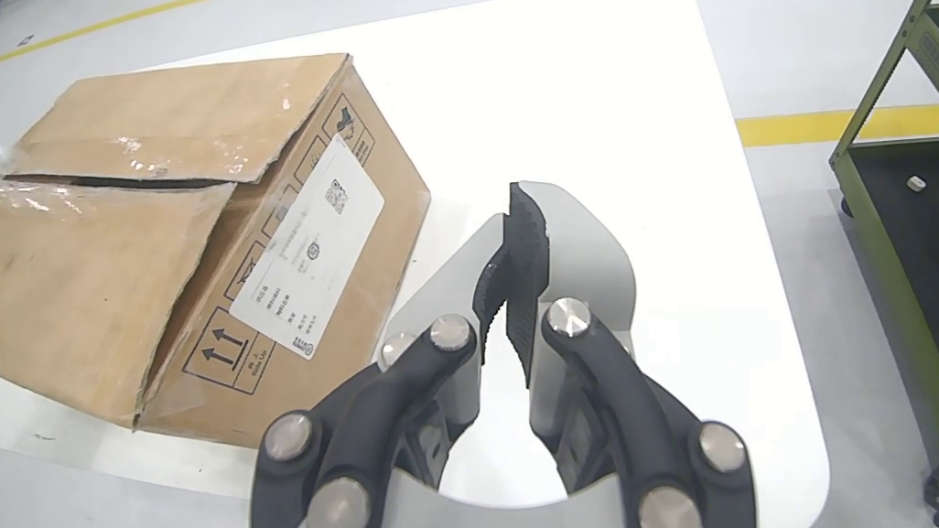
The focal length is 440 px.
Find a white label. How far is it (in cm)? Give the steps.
Position in the image: (294, 288)
Edges: (268, 336), (366, 173)
Size in the image = sqrt((366 - 268)**2 + (336 - 173)**2) = 190 px
Physical size ~ 12.9 cm
Distance from the camera = focal length * physical size / size in the image = 440 * 12.9 / 190 = 29.9 cm
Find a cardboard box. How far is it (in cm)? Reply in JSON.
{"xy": [155, 262], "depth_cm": 22.1}
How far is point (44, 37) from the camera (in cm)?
279.8
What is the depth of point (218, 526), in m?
0.833
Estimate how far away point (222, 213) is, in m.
0.244
